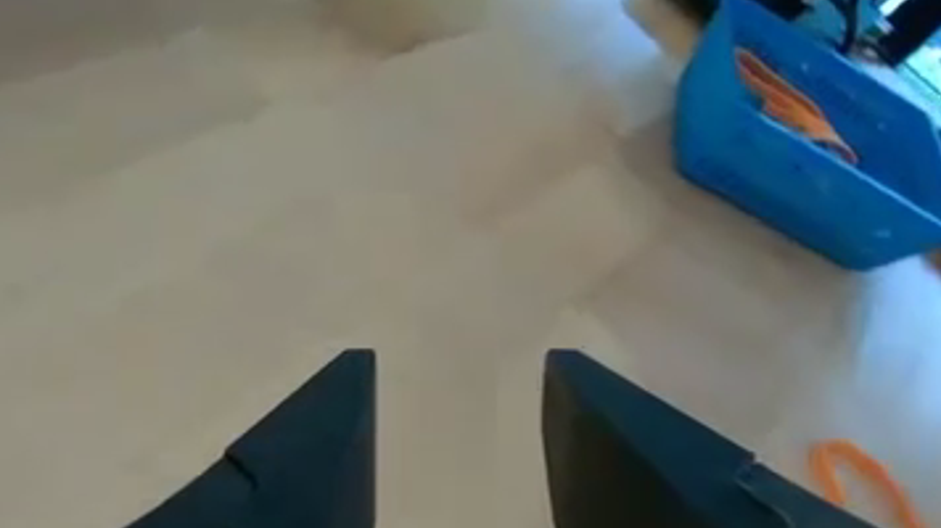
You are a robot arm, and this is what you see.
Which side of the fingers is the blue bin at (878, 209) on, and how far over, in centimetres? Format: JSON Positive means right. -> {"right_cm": 24.0}
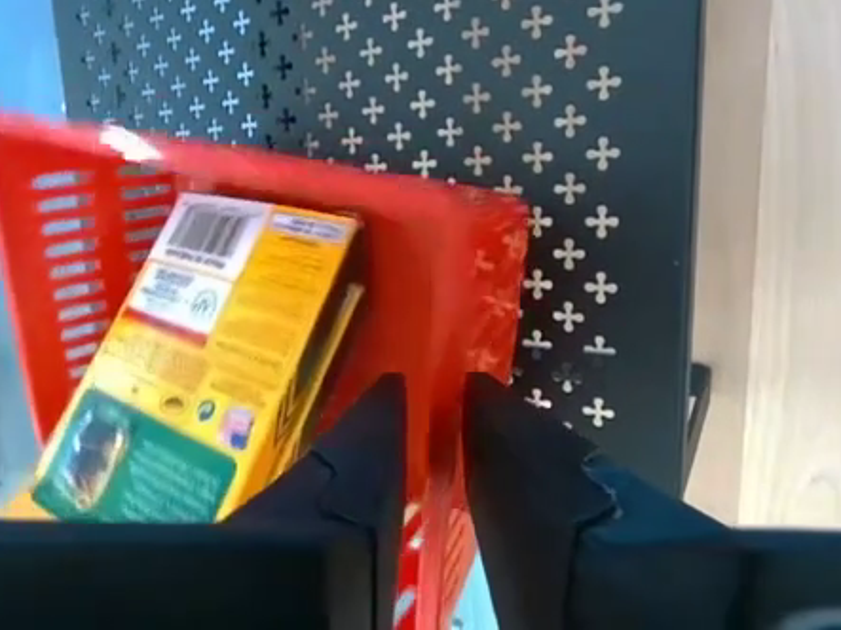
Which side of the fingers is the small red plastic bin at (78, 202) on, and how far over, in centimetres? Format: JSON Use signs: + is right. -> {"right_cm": -9.9}
